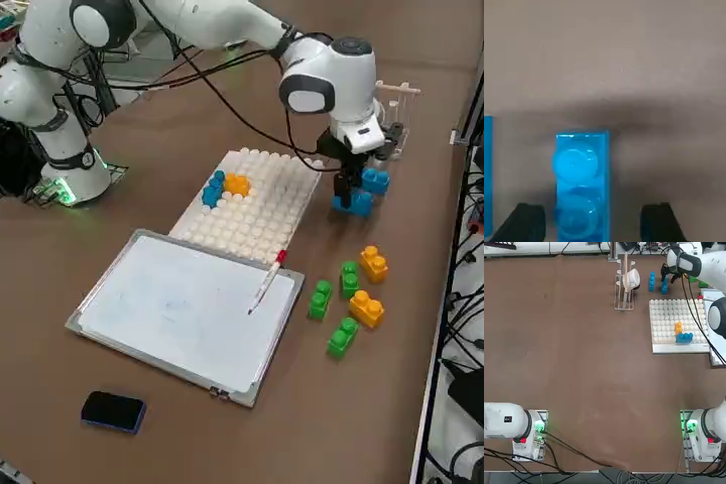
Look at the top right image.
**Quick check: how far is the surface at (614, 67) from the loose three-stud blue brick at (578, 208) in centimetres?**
The distance from the surface at (614, 67) to the loose three-stud blue brick at (578, 208) is 10.4 cm.

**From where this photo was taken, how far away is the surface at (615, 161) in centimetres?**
The surface at (615, 161) is at a depth of 21.1 cm.

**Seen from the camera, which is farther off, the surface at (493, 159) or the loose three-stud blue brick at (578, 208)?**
Of the surface at (493, 159) and the loose three-stud blue brick at (578, 208), the camera is farther from the surface at (493, 159).

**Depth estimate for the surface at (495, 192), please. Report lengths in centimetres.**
From the viewpoint of this photo, the surface at (495, 192) is 22.2 cm away.

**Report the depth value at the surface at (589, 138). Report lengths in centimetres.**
The depth of the surface at (589, 138) is 17.0 cm.

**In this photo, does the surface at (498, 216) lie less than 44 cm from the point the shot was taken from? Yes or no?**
yes

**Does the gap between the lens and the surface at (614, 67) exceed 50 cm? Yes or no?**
no

